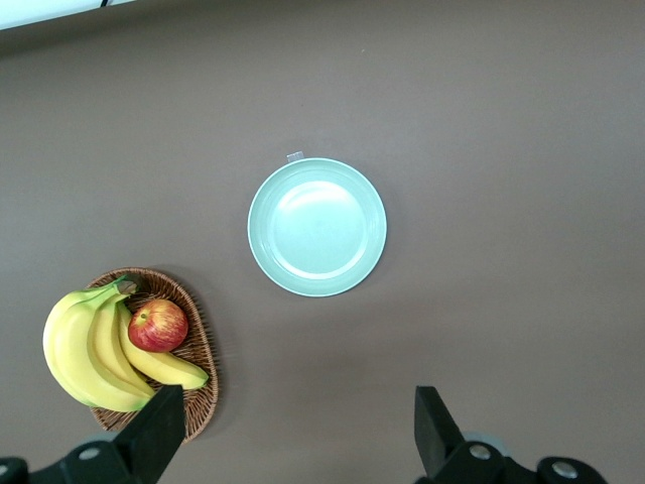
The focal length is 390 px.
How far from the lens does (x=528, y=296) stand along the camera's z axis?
1.865 ft

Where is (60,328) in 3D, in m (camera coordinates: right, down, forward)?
(-0.339, 0.105, 0.495)

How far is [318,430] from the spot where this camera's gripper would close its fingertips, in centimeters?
48.7

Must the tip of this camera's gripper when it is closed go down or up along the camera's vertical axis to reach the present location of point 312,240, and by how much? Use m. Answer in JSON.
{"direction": "up", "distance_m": 0.071}

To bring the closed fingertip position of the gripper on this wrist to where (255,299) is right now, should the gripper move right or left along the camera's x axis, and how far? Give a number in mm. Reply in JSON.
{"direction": "left", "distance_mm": 96}

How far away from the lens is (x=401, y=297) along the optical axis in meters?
0.58

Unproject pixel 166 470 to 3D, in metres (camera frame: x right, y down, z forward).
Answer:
(-0.253, 0.357, 0.617)

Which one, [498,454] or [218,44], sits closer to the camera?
[498,454]

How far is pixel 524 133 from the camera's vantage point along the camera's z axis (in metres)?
0.56

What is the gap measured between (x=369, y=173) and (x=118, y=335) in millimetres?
423

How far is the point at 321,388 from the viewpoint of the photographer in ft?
1.95

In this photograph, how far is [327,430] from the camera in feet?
1.96

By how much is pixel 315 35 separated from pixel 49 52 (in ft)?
1.33

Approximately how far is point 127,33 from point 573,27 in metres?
0.65

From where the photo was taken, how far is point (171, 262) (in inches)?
23.47

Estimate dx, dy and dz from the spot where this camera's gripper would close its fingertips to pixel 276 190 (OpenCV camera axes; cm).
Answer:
(-6.1, -14.4, 40.4)

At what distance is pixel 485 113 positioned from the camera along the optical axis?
0.56 m

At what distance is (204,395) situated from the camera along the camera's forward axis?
0.59 meters

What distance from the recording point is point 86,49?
584 mm

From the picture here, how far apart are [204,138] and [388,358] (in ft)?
1.41

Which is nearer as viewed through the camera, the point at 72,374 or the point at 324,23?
the point at 72,374

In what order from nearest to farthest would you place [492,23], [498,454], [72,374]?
1. [498,454]
2. [72,374]
3. [492,23]

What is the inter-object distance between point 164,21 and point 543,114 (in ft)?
1.87

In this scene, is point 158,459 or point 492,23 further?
point 492,23

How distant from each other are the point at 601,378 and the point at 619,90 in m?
0.41

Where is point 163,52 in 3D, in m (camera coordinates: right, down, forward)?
(-0.242, -0.289, 0.578)

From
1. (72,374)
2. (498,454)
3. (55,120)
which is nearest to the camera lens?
(498,454)
